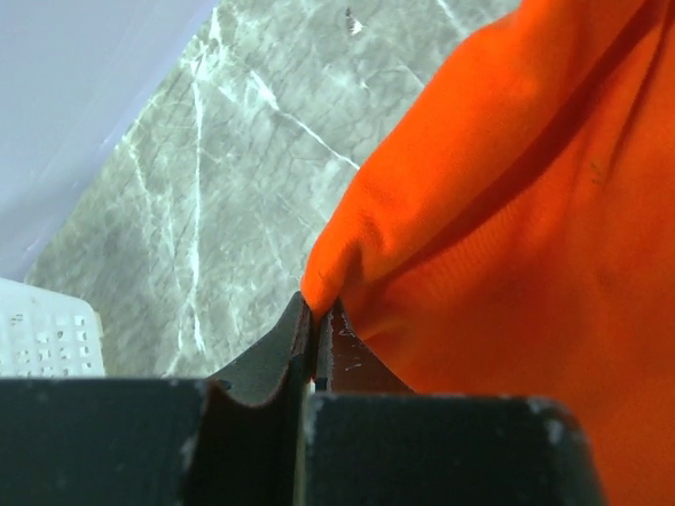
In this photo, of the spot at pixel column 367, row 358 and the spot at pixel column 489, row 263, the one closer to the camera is the spot at pixel column 367, row 358.
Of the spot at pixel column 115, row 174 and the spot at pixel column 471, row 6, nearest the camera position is the spot at pixel column 471, row 6.
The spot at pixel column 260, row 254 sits 0.243 m from the camera.
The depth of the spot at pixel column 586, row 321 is 0.141 m.
